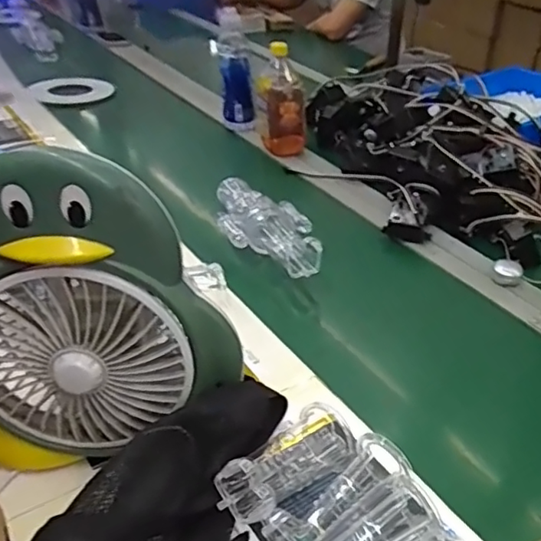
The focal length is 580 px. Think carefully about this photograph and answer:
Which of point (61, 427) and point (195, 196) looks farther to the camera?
point (195, 196)

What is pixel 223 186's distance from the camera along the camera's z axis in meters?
1.021

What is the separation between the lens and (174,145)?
1.604m

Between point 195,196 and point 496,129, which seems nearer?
point 496,129

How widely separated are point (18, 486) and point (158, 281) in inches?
9.94

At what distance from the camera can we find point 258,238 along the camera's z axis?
3.046 feet

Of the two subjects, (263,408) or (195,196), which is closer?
(263,408)

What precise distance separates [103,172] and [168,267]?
8.9 centimetres

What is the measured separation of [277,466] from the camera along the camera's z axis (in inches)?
19.82

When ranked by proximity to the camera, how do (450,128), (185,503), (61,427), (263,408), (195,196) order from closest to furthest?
(185,503), (263,408), (61,427), (450,128), (195,196)

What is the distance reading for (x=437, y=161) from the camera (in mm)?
983

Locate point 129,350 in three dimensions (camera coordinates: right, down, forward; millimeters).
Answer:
(-117, 71, 514)

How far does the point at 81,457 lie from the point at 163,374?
13.9cm

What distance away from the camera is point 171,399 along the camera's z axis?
1.790 feet

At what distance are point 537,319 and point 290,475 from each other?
437mm

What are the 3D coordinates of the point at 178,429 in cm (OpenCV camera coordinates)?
(-8.0, 14.4, 52.6)

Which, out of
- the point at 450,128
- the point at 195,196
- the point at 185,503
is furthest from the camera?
the point at 195,196

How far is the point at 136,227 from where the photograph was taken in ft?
1.628

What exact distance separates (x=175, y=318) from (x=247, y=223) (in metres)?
0.428

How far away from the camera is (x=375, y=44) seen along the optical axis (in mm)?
2143

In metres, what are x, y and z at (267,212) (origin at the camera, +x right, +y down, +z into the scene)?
(0.001, -0.086, 0.927)

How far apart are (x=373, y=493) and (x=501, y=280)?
1.534 ft

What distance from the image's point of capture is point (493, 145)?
3.213 ft
